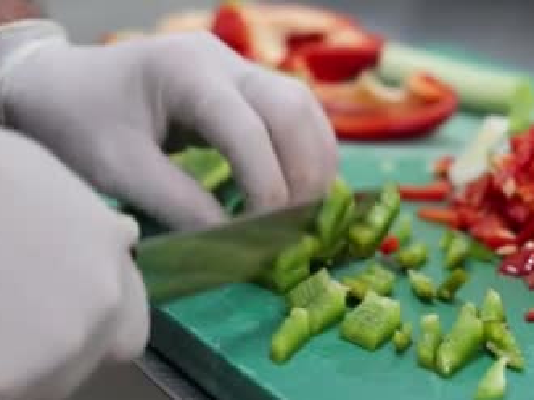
**Question:** When you look at this picture and think about how far things are from the camera, which would you say is nearer, the red bell pepper at (383, 113) or the kitchen knife? Answer in a sentence.
**Answer:** Of the red bell pepper at (383, 113) and the kitchen knife, nearest the camera position is the kitchen knife.

**Question:** Quick one: depth of the point at (338, 362)? A rough figure will do. Answer in a sentence.
**Answer:** The point at (338, 362) appears at a camera distance of 30 inches.

**Question:** In three-dimensional space, how far apart are the diced green pepper at (375, 222) and the white latex glove at (142, 113)? A rough figure will do. Answer in a sentence.
**Answer:** The Euclidean distance from the diced green pepper at (375, 222) to the white latex glove at (142, 113) measures 4 inches.

**Question:** Find the depth of the white latex glove at (142, 113). A rough figure will do. Answer in a sentence.
**Answer:** From the viewpoint of this photo, the white latex glove at (142, 113) is 34 inches away.

